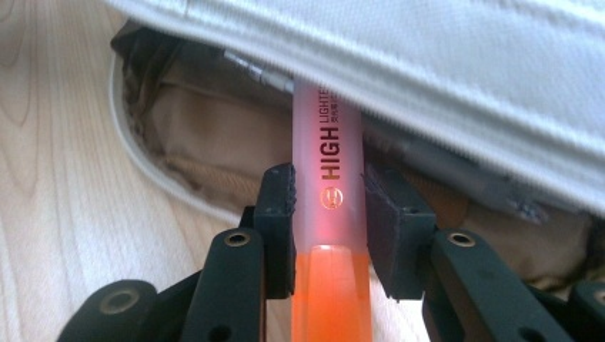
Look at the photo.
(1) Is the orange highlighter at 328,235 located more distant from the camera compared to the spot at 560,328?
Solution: Yes
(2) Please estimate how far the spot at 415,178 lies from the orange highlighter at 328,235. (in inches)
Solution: Roughly 2.1 in
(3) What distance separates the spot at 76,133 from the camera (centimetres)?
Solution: Roughly 14.9 cm
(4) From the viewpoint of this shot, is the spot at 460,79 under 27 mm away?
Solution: No
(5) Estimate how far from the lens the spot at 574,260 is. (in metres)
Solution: Roughly 0.124 m
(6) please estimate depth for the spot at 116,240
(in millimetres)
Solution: Roughly 130 mm
